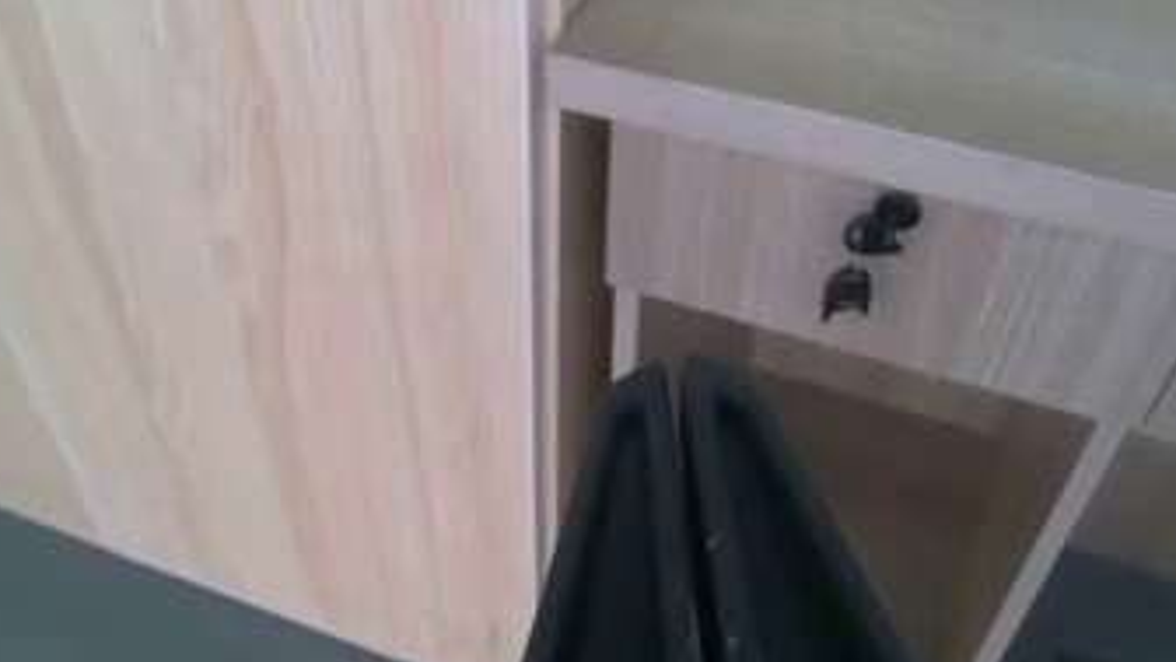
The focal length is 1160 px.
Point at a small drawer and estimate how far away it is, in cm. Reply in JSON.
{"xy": [1023, 306], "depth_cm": 54.8}
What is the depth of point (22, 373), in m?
0.892
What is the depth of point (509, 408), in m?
0.716
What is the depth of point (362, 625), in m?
0.988
